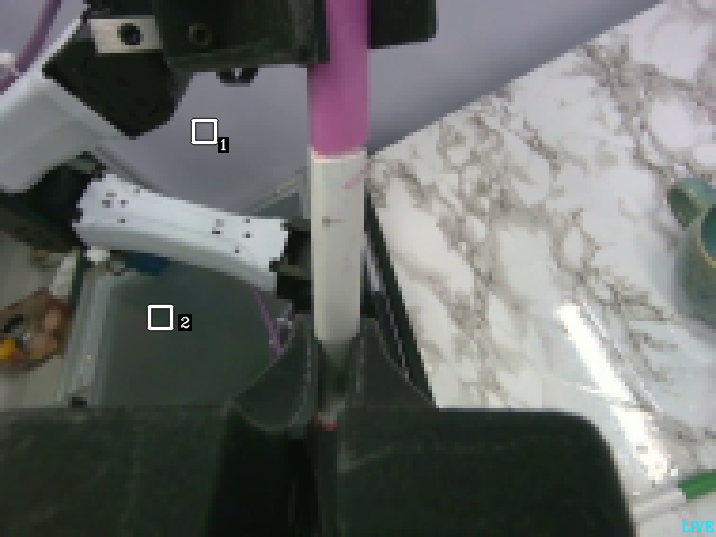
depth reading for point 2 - 0.706 m.
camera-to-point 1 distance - 0.641 m.
